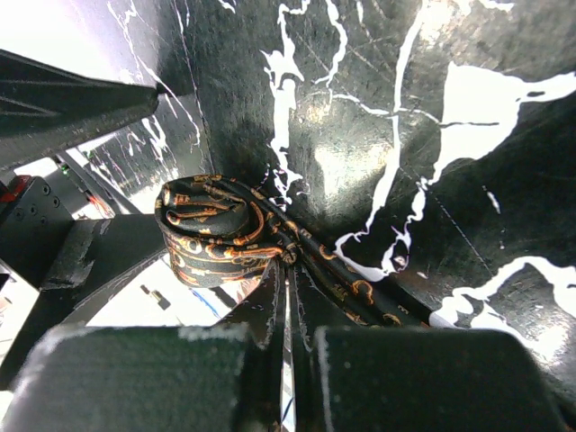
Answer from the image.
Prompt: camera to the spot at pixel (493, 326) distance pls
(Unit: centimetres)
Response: 9.2 cm

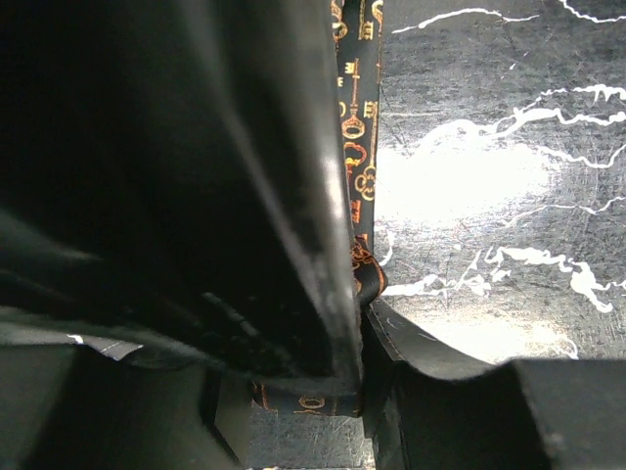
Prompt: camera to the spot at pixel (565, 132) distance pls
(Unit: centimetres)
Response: 14.5 cm

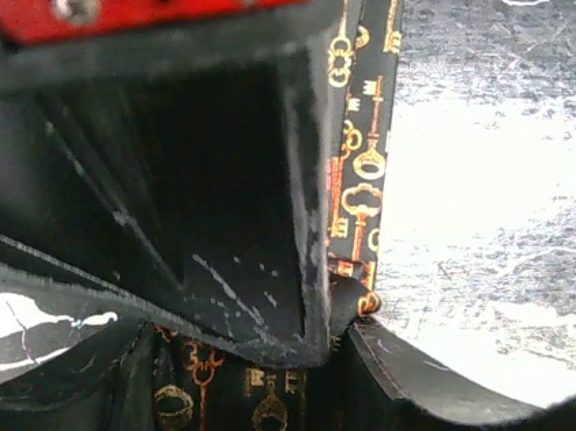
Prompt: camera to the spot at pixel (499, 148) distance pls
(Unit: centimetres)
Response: 15.6 cm

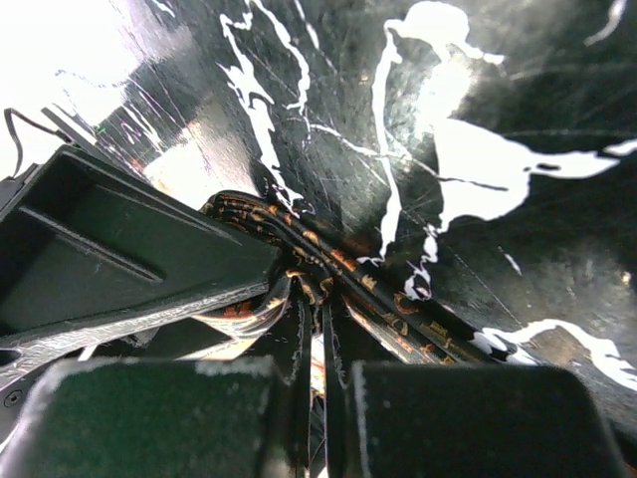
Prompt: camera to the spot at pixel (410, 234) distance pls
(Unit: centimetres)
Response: 7.7 cm

